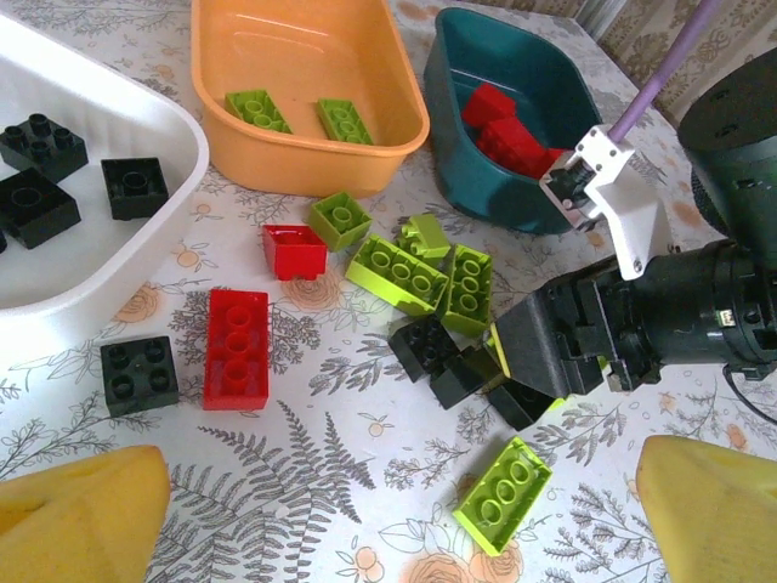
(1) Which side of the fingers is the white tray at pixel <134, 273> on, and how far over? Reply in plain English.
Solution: Relative to the jaws, the side-to-side position of the white tray at pixel <134, 273> is 13.2cm to the left.
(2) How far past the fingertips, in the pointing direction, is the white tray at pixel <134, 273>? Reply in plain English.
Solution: Measured along the approach axis, the fingertips are short of the white tray at pixel <134, 273> by 14.6cm.
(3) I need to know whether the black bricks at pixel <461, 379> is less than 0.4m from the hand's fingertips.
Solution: Yes.
